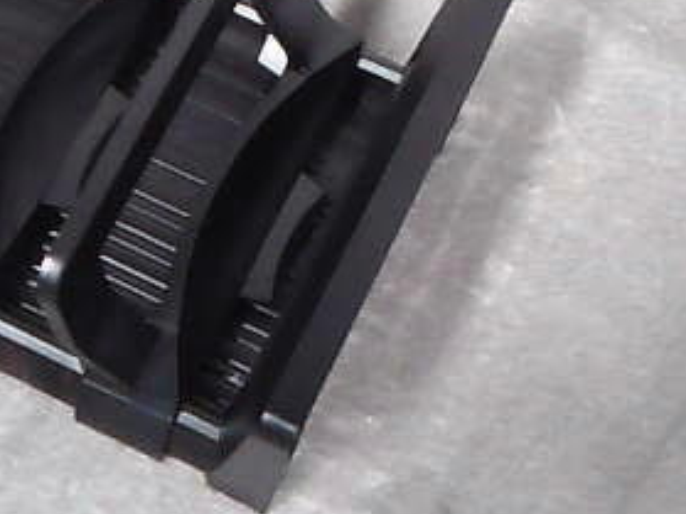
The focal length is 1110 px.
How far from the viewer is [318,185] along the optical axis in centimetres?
27.5

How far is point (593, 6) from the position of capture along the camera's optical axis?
1.056 feet

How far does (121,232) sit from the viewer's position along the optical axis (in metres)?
0.27

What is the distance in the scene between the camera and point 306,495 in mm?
262

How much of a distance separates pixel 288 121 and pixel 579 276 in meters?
0.09

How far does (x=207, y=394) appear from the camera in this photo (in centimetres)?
25.1

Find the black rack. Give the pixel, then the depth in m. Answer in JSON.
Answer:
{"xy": [23, 124], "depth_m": 0.250}

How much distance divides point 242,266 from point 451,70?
0.235ft

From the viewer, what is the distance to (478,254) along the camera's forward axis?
29.0cm

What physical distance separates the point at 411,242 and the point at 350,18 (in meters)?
0.07

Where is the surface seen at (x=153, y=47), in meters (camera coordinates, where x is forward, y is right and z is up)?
(0.283, -0.049, 0.054)

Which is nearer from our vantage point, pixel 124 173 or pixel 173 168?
pixel 124 173

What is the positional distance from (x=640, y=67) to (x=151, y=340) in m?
0.16

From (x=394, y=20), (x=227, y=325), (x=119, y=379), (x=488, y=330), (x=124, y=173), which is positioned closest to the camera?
(x=124, y=173)

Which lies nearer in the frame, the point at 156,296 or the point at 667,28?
the point at 156,296

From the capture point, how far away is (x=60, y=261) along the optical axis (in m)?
0.20

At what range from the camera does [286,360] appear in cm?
19.6

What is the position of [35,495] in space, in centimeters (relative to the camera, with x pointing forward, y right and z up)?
(25.3, -7.2, -5.6)
